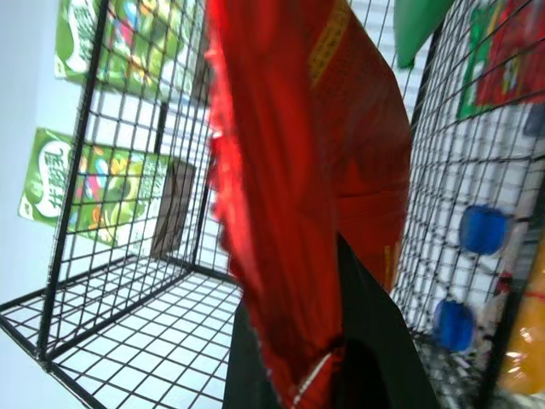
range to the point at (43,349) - 182 mm
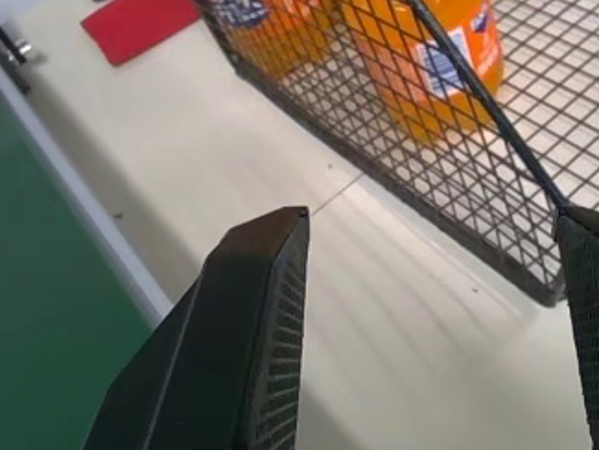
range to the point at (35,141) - 343 mm
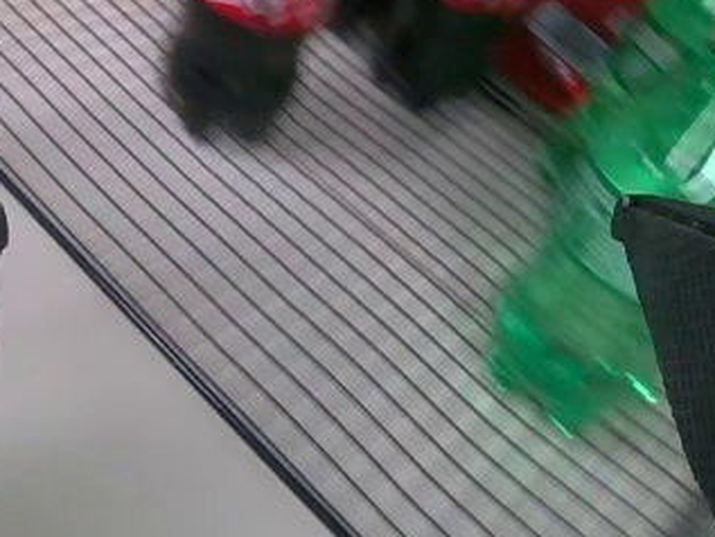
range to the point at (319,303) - 352 mm
